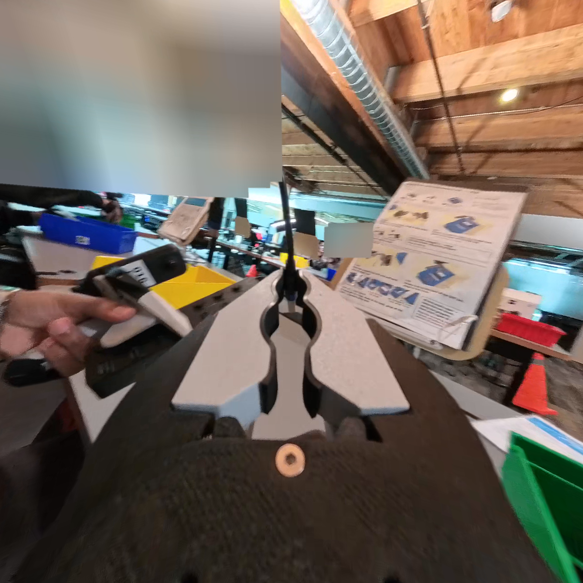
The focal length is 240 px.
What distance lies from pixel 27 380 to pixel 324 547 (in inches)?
11.46

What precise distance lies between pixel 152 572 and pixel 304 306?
80 millimetres

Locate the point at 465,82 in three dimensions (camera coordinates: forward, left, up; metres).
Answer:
(2.721, -1.937, 2.329)

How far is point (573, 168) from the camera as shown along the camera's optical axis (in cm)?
385.4

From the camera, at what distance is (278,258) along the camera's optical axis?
117.74 inches

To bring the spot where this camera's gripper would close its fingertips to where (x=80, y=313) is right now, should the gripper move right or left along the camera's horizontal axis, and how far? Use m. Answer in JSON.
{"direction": "left", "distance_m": 0.199}

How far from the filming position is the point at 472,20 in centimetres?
238.7

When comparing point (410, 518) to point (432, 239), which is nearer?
point (410, 518)

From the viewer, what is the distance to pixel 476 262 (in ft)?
1.69

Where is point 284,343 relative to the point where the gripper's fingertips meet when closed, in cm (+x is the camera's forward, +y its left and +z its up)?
(48.8, 1.9, -15.0)

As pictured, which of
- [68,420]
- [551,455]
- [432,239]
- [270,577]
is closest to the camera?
[270,577]

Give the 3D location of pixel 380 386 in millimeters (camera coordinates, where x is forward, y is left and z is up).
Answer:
(69, -25, -27)

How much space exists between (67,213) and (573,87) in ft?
16.48

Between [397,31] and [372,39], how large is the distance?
0.27 metres

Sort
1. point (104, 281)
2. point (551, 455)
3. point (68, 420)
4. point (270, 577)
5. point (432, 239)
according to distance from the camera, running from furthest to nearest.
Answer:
point (68, 420) → point (432, 239) → point (551, 455) → point (104, 281) → point (270, 577)

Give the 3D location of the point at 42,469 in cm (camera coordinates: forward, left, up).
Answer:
(30.9, 31.5, -22.5)

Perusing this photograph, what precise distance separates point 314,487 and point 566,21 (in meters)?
4.07

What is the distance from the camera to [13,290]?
0.23m

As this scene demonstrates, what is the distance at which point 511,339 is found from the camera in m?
1.41

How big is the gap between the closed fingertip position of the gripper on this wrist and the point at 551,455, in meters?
0.39

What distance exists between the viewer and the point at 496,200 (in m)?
0.59

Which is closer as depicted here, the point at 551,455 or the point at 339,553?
the point at 339,553

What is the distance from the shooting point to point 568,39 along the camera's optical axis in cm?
221.8

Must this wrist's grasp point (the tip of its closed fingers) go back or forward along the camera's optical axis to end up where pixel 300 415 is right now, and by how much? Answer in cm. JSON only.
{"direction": "forward", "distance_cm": 23.5}

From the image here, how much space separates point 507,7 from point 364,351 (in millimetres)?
3580

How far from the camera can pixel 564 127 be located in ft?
10.12

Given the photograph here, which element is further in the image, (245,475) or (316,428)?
(316,428)
